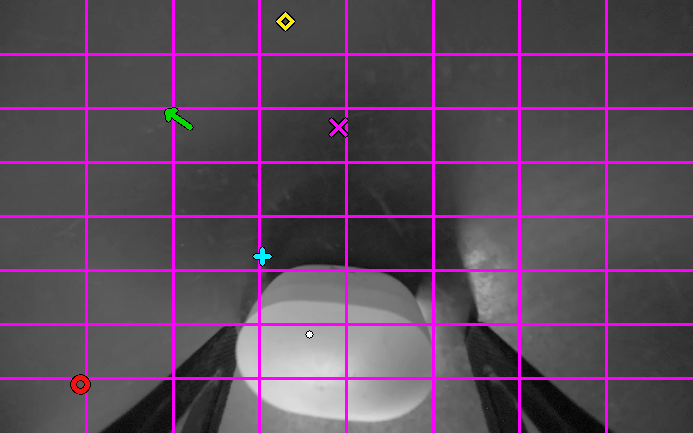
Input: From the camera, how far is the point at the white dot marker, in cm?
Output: Roughly 7.2 centimetres.
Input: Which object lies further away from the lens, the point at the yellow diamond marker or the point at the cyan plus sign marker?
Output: The point at the cyan plus sign marker.
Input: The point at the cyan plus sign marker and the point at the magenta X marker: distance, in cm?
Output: Roughly 5.2 centimetres.
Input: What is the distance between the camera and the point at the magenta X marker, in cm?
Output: Roughly 7.6 centimetres.
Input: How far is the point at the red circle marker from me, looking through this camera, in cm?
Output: Roughly 11.5 centimetres.
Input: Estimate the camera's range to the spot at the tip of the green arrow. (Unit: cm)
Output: Roughly 7.8 centimetres.
